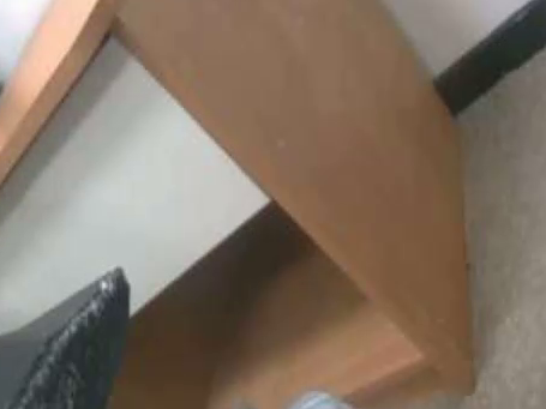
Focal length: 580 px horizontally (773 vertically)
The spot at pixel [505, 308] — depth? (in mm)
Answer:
604 millimeters
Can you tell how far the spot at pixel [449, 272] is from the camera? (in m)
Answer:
0.629 meters
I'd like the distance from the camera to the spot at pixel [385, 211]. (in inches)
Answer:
22.7 inches
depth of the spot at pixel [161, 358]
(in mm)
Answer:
810 millimeters
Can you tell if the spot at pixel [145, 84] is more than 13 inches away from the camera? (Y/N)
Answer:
Y
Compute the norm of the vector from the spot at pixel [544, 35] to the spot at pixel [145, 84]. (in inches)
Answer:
21.3 inches
